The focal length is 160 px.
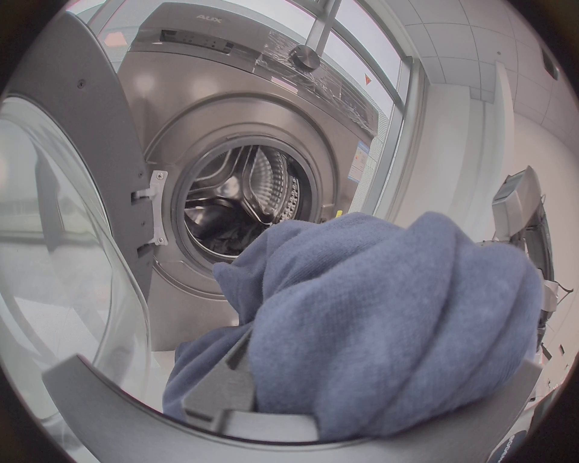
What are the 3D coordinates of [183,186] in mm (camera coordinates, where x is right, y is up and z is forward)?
(-169, 70, 219)

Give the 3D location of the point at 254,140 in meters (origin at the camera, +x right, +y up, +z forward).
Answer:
(-0.058, 0.154, 0.244)

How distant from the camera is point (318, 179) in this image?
1.184 feet

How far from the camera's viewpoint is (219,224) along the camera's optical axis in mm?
560

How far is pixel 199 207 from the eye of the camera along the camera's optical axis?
0.504m

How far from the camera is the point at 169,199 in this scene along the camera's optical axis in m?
0.217

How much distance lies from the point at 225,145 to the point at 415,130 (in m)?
2.468

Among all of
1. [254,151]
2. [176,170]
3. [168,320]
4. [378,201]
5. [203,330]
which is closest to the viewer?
[176,170]

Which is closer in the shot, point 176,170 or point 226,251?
point 176,170

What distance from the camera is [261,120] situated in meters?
0.239

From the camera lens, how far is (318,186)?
1.200 feet

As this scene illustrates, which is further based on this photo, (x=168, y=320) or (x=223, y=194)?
(x=223, y=194)

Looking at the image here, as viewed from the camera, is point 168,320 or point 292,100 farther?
point 168,320

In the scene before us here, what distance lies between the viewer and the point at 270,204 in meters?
0.649

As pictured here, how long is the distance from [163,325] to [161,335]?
0.051 metres

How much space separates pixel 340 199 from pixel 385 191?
1.882 metres

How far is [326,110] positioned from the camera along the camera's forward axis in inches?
10.84

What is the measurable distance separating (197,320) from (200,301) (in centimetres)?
7.7

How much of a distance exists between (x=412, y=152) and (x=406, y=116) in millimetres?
486

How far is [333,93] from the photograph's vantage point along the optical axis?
257 millimetres

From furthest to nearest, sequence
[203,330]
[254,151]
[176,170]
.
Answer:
[254,151] → [203,330] → [176,170]

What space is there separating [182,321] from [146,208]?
319 mm

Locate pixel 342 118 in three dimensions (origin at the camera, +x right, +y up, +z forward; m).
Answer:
(0.124, 0.257, 0.301)
